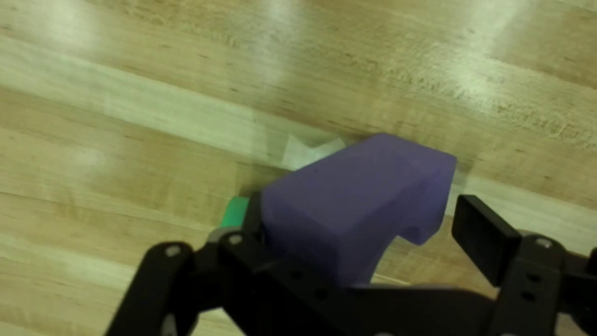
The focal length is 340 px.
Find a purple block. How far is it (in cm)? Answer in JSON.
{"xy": [364, 197], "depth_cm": 11.8}
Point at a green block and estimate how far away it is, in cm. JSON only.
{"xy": [235, 213], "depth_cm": 17.5}
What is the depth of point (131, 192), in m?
0.199
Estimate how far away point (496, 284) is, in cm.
12.9
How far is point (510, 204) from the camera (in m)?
0.176
